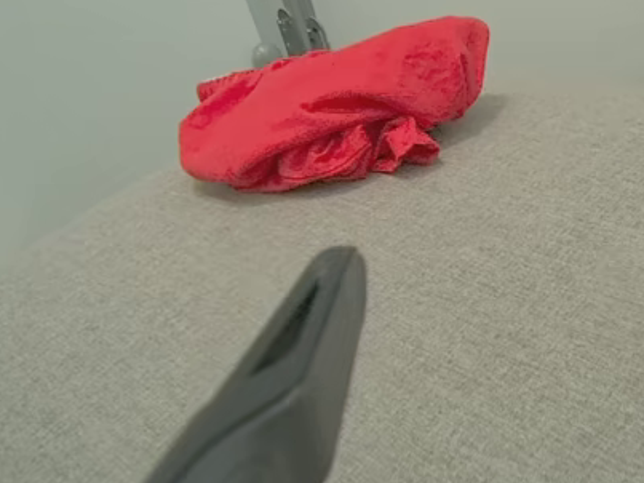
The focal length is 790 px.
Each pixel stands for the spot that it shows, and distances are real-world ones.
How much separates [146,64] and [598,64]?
0.538 metres

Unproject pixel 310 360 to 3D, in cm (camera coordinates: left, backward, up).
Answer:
(0.1, -9.0, -1.3)

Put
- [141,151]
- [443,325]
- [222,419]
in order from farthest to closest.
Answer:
[141,151]
[443,325]
[222,419]

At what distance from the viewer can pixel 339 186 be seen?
434 millimetres

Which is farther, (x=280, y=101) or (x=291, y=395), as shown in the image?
(x=280, y=101)

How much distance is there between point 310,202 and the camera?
428 mm

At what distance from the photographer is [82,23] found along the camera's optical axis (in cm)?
94.9

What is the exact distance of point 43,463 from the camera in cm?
33.4

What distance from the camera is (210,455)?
0.264 feet

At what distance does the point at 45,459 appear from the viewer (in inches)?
13.17

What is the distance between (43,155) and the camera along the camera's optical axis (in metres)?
0.961

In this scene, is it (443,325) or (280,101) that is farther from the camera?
(280,101)

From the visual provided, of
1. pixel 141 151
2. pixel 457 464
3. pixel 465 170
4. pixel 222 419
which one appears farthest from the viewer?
pixel 141 151

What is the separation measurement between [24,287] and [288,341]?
40.1 cm

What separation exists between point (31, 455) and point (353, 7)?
0.862 m

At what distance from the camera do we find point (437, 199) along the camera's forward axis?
389 millimetres

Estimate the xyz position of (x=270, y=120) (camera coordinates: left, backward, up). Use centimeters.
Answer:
(2.6, -43.1, 6.4)

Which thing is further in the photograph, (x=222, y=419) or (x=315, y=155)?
(x=315, y=155)

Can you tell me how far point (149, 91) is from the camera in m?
1.012

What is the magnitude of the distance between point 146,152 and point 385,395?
79.0 centimetres

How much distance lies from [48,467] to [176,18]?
77.0cm

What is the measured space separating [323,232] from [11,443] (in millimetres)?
157

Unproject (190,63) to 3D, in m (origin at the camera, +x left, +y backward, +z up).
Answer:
(0.159, -1.034, 0.224)
